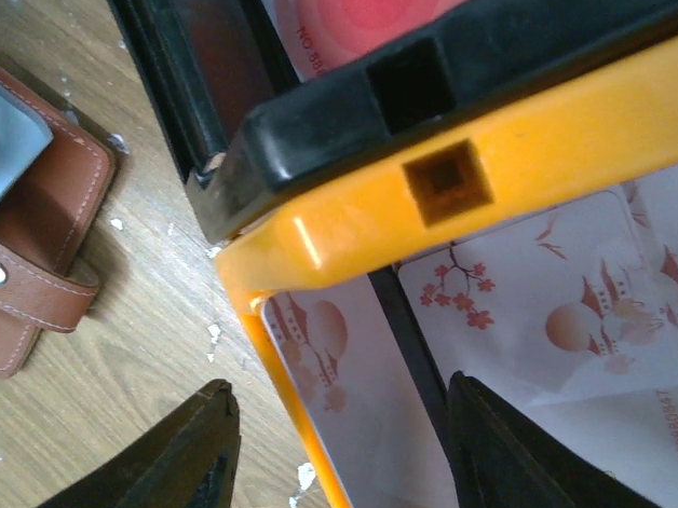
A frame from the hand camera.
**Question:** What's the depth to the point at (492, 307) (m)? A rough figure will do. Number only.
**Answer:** 0.12

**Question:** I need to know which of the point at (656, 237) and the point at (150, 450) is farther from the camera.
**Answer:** point at (656, 237)

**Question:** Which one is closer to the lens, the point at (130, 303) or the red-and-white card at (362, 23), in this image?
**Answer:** red-and-white card at (362, 23)

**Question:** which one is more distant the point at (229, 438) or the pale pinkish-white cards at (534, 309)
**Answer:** pale pinkish-white cards at (534, 309)

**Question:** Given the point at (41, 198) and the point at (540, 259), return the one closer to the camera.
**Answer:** point at (540, 259)

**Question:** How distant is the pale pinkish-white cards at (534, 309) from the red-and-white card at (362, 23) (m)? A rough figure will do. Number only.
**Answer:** 0.09

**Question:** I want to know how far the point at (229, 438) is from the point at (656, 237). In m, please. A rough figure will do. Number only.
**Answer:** 0.12

